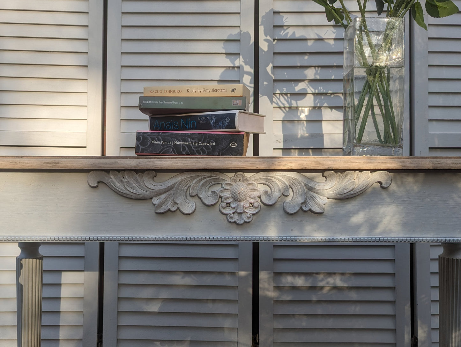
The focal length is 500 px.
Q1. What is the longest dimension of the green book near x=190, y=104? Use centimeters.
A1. about 19.9 centimeters

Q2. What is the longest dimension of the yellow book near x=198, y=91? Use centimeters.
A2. about 19.4 centimeters

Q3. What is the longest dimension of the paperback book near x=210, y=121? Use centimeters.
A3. about 20.9 centimeters

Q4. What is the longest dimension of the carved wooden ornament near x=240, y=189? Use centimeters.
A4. about 47.6 centimeters

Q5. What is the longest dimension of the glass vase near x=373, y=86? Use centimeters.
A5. about 24.8 centimeters

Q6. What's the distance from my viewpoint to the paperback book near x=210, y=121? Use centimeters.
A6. about 90.5 centimeters

